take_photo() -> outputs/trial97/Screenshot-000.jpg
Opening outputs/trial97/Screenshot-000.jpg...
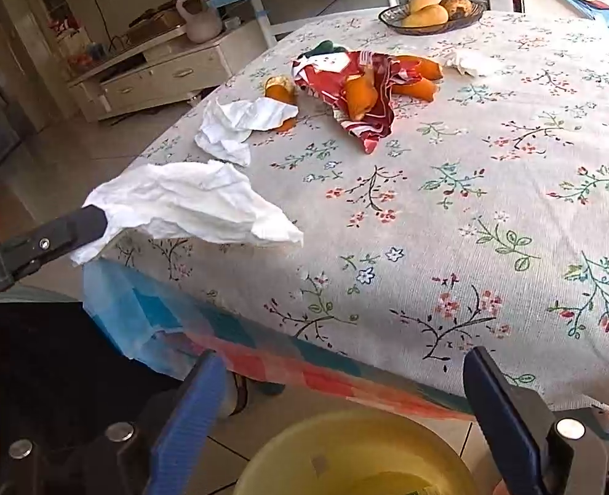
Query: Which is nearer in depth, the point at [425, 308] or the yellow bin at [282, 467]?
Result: Between the yellow bin at [282, 467] and the point at [425, 308], the nearer to the camera turns out to be the point at [425, 308].
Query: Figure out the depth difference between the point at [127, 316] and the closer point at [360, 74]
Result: Taking the point at [360, 74] as the reference, the point at [127, 316] is farther away by 9.6 cm.
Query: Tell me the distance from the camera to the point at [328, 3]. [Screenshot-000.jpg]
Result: In camera coordinates, the point at [328, 3] has a depth of 137.0 cm.
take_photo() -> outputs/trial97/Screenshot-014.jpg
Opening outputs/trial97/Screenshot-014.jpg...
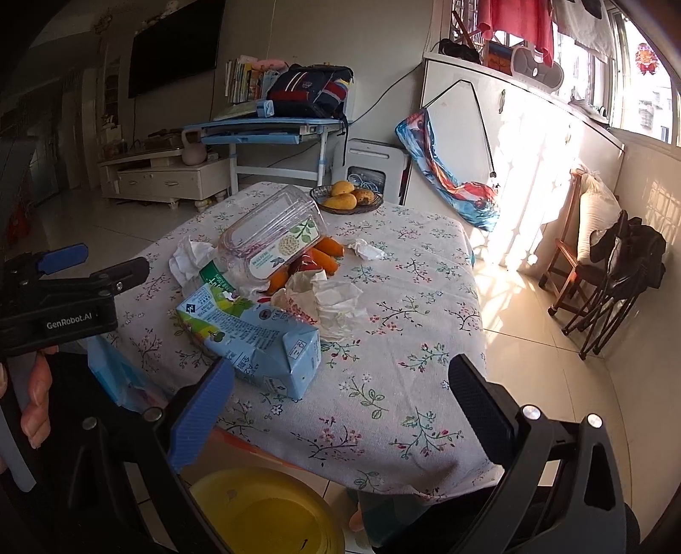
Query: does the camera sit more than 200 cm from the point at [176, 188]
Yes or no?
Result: no
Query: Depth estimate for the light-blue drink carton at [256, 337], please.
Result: The light-blue drink carton at [256, 337] has a depth from the camera of 19.0 cm.
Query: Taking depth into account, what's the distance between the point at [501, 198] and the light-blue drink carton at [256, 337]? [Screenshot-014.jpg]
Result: The distance separating the point at [501, 198] and the light-blue drink carton at [256, 337] is roughly 128.9 cm.
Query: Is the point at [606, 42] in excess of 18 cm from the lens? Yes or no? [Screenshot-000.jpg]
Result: yes
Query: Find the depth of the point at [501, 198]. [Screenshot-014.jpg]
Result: The distance from the camera to the point at [501, 198] comes out to 104.6 cm.
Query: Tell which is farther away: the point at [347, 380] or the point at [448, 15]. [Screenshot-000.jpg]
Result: Given the point at [347, 380] and the point at [448, 15], the farther one from the lens is the point at [448, 15].
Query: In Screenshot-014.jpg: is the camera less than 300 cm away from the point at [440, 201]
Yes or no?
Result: yes
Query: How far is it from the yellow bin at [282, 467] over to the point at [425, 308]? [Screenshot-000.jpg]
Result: The estimated distance from the point at [425, 308] to the yellow bin at [282, 467] is 25.6 cm.
